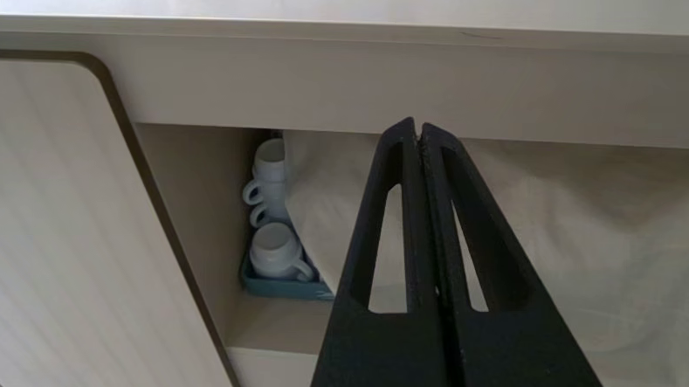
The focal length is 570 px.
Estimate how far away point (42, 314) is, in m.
0.72
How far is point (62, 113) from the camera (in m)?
0.47
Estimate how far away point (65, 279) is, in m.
0.66
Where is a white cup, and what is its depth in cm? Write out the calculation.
Pixel: (277, 248)
Edge pixels: (262, 226), (288, 279)
Size in the image = sqrt((288 - 262)^2 + (279 - 226)^2) = 59 px
Real size: about 8.1 cm
Depth = focal length * real size / size in the image = 570 * 8.1 / 59 = 78.3 cm
